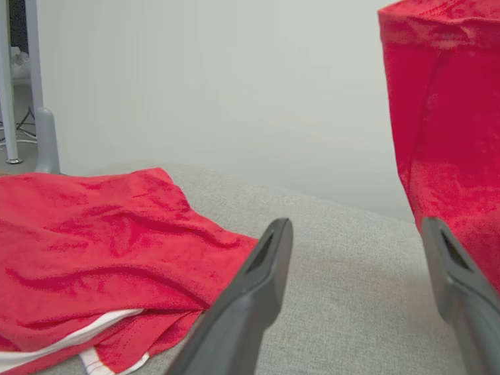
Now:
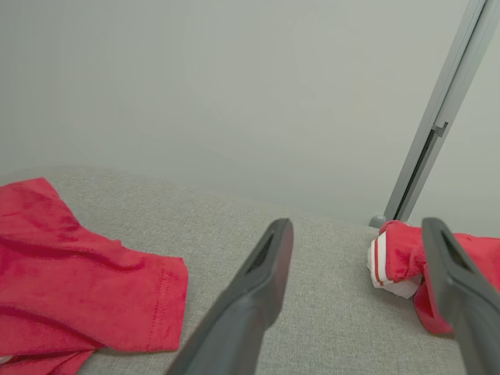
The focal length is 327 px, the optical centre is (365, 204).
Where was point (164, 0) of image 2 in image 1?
[236, 15]
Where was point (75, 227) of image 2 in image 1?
[187, 209]
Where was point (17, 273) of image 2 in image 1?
[145, 243]
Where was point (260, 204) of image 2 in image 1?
[321, 200]
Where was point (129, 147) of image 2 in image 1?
[199, 147]
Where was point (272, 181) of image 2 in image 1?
[324, 181]
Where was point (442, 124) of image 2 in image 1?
hidden
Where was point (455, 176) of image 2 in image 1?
out of view
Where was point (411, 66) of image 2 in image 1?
hidden
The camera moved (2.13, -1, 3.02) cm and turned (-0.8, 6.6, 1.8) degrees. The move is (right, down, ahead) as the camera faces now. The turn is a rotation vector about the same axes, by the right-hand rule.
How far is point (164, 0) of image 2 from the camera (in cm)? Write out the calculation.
Same point in image 1: (236, 15)
Lens distortion: too large to triangulate
Estimated depth ≈ 56.5 cm
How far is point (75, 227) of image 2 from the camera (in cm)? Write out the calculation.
Same point in image 1: (187, 209)
Lens distortion: too large to triangulate
Estimated depth ≈ 20.3 cm
